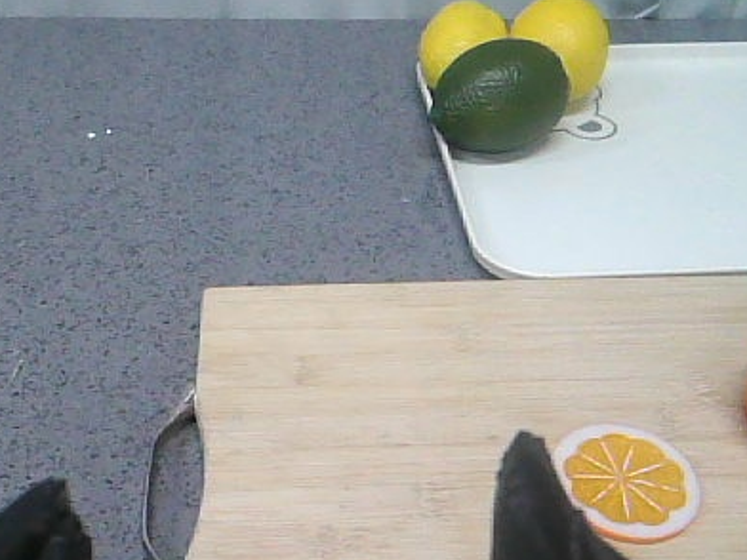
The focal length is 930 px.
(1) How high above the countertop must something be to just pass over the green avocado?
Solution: About 2.5 inches
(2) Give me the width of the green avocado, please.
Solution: About 3.1 inches
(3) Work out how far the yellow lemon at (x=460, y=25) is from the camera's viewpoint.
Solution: About 23.6 inches
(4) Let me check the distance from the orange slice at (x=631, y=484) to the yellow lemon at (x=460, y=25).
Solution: About 13.6 inches
